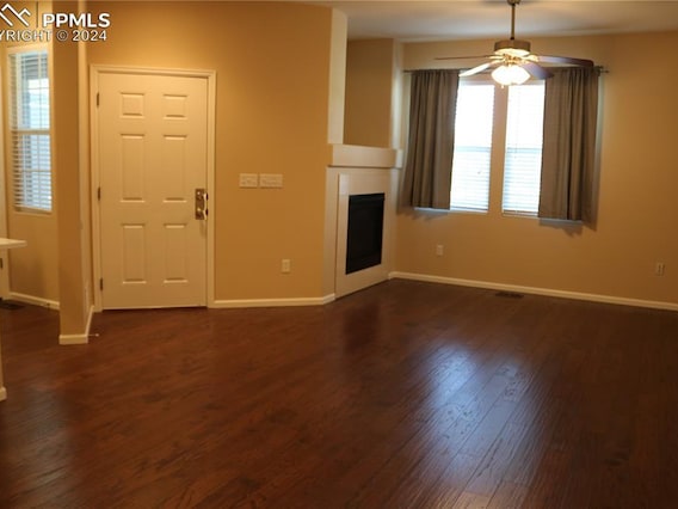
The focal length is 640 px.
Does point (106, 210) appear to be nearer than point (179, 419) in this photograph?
No

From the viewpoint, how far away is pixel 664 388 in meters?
4.07

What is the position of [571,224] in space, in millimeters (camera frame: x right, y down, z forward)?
(2443, -320, 6697)

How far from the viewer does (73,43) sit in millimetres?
4354

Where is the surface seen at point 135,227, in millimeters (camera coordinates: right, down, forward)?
(-1768, -233, 5553)

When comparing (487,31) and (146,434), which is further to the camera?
(487,31)

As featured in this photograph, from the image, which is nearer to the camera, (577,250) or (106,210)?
(106,210)

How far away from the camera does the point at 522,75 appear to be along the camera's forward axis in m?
4.79

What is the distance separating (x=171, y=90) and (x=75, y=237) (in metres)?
1.65

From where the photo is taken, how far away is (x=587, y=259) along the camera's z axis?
6.66 metres

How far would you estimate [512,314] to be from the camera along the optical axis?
5.95m

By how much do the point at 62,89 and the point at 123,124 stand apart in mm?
1083

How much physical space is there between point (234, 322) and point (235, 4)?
2723 millimetres

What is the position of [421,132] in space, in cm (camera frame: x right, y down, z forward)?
(93, -138, 717)

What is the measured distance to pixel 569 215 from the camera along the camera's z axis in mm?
6561

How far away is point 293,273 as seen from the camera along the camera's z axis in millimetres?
5975

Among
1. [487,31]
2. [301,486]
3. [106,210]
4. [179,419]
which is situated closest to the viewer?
[301,486]

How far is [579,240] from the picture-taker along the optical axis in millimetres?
6677

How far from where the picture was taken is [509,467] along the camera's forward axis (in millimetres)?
2953

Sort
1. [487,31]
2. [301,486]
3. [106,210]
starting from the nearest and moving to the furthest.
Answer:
[301,486], [106,210], [487,31]

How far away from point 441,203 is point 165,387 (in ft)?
14.0

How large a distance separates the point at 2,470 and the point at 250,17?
4.13 m

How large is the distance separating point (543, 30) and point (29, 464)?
5.82m
